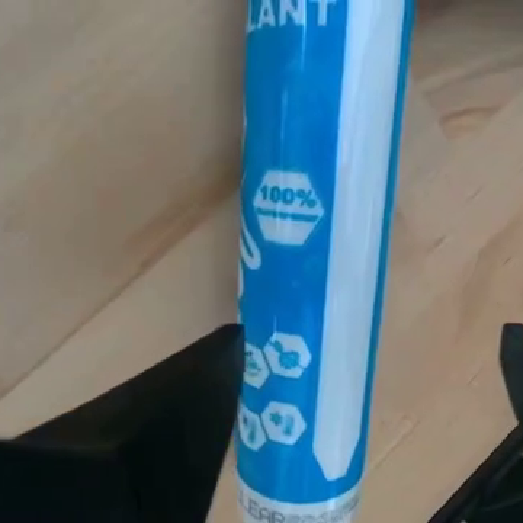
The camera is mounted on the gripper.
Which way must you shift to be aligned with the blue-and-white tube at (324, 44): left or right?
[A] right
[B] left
[B]
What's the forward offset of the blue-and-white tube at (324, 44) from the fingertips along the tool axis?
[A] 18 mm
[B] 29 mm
[B]
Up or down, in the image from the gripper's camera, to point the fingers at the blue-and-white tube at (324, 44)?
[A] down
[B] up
[B]
